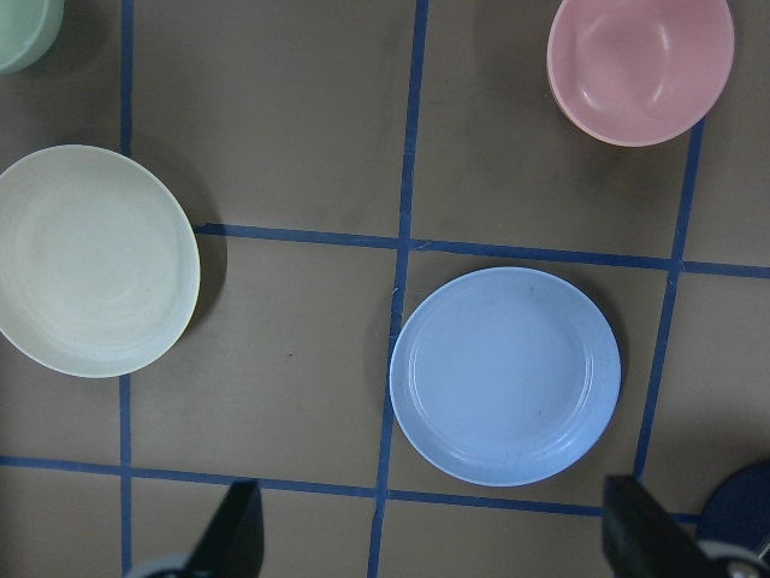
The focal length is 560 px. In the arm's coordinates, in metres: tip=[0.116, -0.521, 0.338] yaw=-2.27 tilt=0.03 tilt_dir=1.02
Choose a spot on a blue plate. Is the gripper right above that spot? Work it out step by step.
Blue plate: at (505, 376)
Going straight down, the gripper lands at: (412, 312)
Offset right in the image ~ 0.085 m
Offset up in the image ~ -0.064 m
Image right, in the arm's axes = (cos(yaw), sin(yaw)) = (cos(-2.27), sin(-2.27)) = (-0.644, -0.765)
Image up, in the arm's axes = (-sin(yaw), cos(yaw)) = (0.765, -0.644)
Move = offset right * image right + offset up * image up = 0.085 * (-0.644, -0.765) + (-0.064) * (0.765, -0.644) = (-0.104, -0.024) m
Goal = tip + move = (0.116, -0.521) + (-0.104, -0.024) = (0.012, -0.545) m
Length of the move = sqrt((-0.104)**2 + (-0.024)**2) = 0.107 m
Lined up (within 0.02 m)? 0.107 >= 0.02, so no
